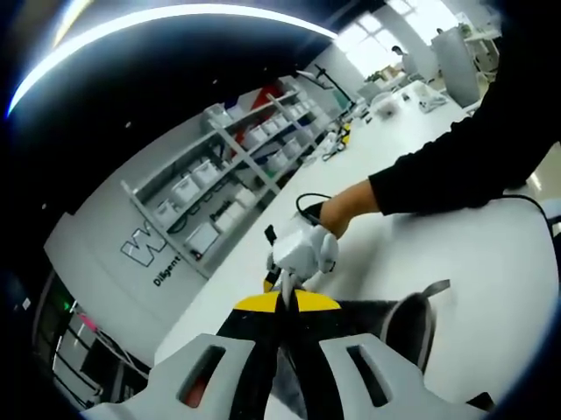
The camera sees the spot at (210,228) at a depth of 89in.
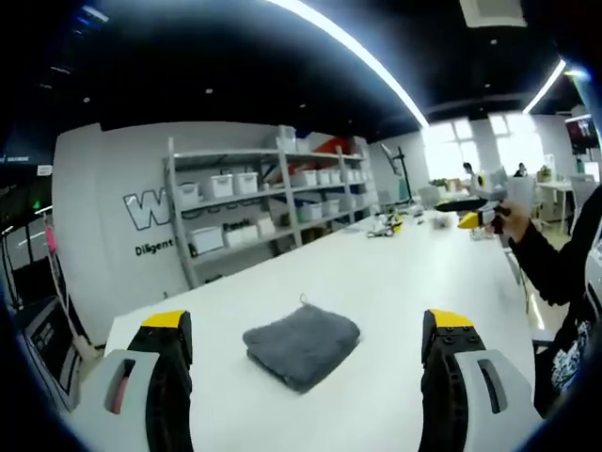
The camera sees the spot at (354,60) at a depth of 80in.
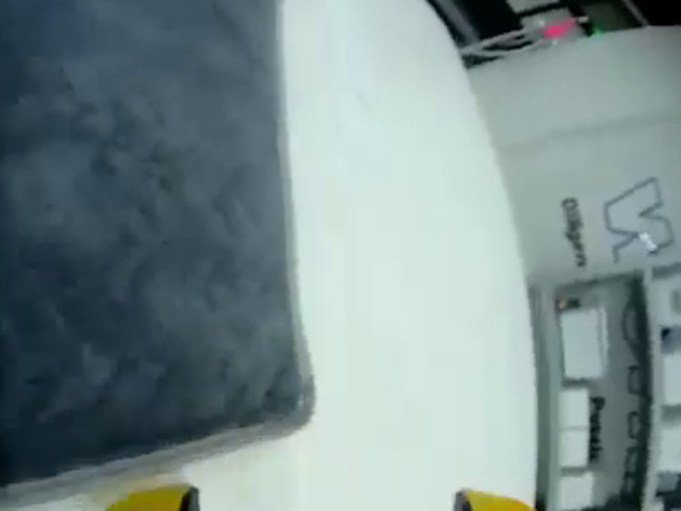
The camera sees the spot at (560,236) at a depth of 83in.
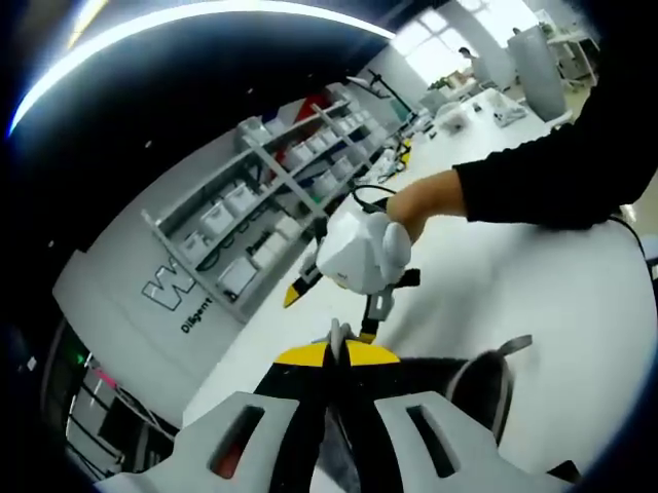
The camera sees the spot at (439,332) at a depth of 9in.
